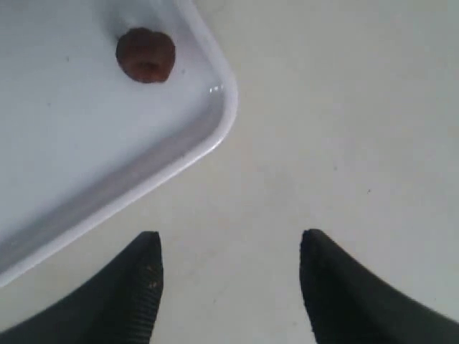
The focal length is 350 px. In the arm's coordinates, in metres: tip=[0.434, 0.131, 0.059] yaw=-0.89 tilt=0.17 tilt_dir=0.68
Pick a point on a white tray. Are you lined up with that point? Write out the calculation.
White tray: at (93, 137)
Spot straight below the gripper: (229, 193)
Offset right in the image ≈ -0.071 m
Offset up in the image ≈ 0.029 m
Image right, in the arm's axes = (cos(yaw), sin(yaw)) = (cos(-0.89), sin(-0.89)) = (0.629, -0.777)
Image up, in the arm's axes = (-sin(yaw), cos(yaw)) = (0.777, 0.629)
Move = offset right × image right + offset up × image up = -0.071 × (0.629, -0.777) + 0.029 × (0.777, 0.629) = (-0.022, 0.073) m
New position = tip + move = (0.434, 0.131) + (-0.022, 0.073) = (0.412, 0.204) m
Length of the move = √((-0.022)² + 0.073²) = 0.076 m
Lined up (within 0.02 m)? 0.076 ≥ 0.02, so no
